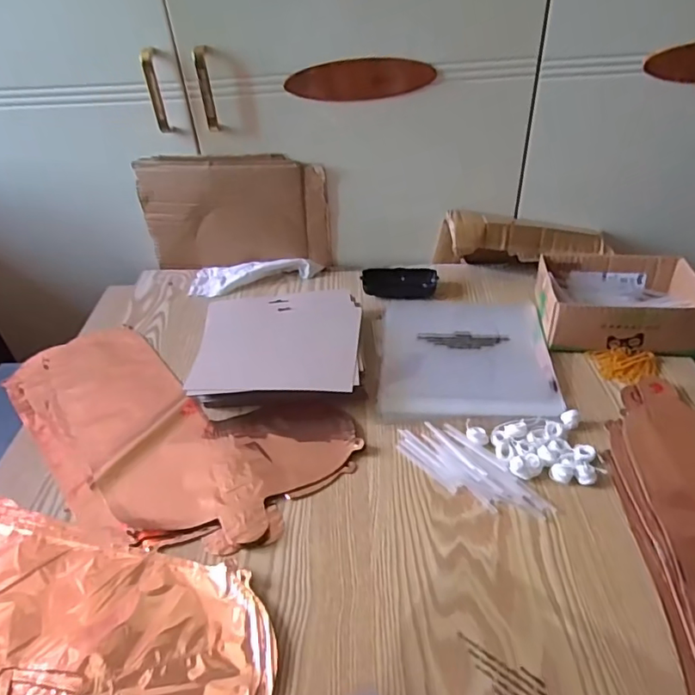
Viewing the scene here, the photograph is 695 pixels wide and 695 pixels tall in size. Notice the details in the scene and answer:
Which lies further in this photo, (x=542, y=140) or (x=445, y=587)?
(x=542, y=140)

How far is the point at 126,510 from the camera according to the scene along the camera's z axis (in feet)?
1.697

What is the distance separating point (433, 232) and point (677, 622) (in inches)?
23.45

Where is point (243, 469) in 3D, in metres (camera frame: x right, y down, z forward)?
(-0.108, 0.126, 0.550)

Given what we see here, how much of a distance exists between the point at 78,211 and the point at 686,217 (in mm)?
1103

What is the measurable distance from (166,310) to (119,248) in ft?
1.507

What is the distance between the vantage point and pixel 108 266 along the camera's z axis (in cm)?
115.2

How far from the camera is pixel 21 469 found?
0.574m

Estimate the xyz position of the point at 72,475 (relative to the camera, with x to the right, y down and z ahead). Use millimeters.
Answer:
(-290, 135, 559)

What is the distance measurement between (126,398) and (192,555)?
246 mm

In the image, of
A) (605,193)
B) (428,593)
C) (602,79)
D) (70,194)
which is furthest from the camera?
(70,194)

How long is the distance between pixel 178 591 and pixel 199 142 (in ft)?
1.940

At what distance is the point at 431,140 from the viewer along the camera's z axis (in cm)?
77.0

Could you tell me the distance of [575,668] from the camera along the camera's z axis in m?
0.396

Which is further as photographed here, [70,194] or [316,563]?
[70,194]

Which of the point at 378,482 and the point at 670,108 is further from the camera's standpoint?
the point at 670,108

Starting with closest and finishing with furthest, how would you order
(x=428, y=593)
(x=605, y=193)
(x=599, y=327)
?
(x=428, y=593), (x=599, y=327), (x=605, y=193)

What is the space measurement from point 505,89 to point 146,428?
0.640m

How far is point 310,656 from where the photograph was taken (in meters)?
0.412

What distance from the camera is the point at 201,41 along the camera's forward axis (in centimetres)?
67.8

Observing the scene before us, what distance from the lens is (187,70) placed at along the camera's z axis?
70.1 centimetres

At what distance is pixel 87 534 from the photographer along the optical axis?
1.658 feet

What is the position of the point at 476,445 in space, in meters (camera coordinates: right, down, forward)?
(0.135, 0.102, 0.552)
